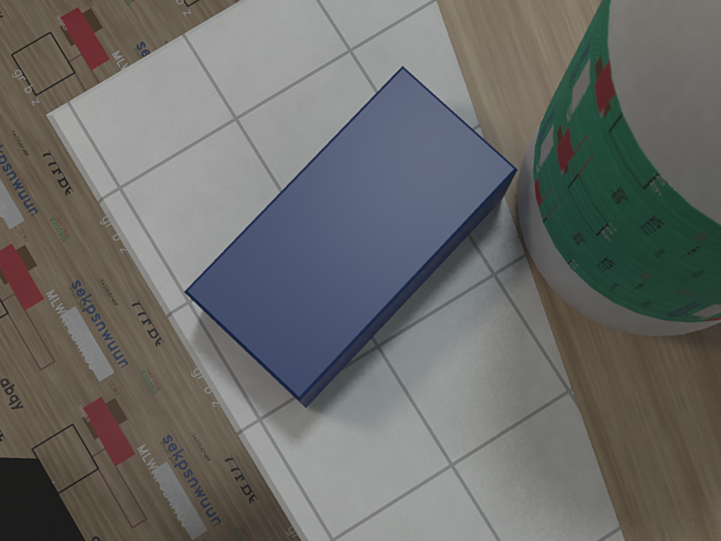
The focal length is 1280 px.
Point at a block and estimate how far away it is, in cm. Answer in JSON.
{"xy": [353, 236], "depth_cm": 36.8}
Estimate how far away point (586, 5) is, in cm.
42.3
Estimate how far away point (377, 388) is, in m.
0.404
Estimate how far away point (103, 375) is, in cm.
117.0
